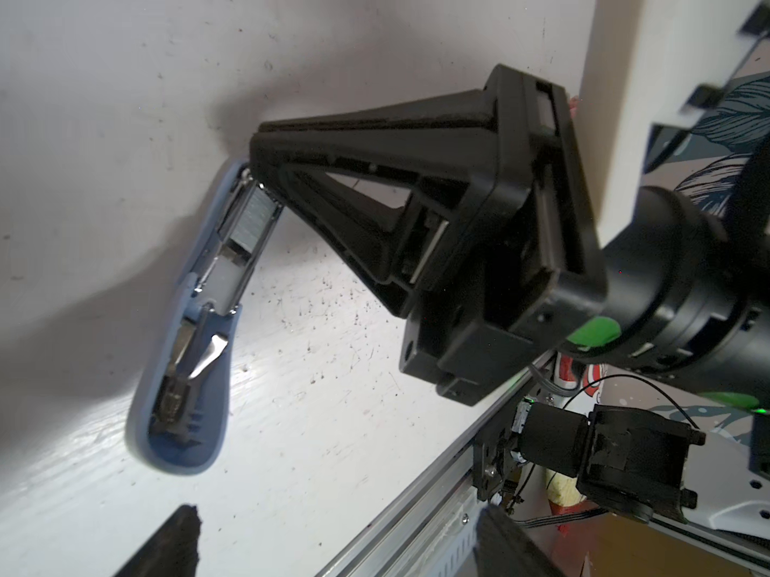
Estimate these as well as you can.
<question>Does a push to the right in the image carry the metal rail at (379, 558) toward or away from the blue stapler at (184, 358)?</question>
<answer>Away from.</answer>
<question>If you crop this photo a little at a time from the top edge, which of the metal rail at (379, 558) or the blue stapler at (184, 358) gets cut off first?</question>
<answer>The blue stapler.</answer>
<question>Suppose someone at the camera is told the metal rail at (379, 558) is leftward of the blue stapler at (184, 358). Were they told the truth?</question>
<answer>No.</answer>
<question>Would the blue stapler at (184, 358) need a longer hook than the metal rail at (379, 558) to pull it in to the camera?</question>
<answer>No.</answer>
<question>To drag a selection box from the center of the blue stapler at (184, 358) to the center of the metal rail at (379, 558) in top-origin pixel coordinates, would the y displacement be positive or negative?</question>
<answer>Positive.</answer>
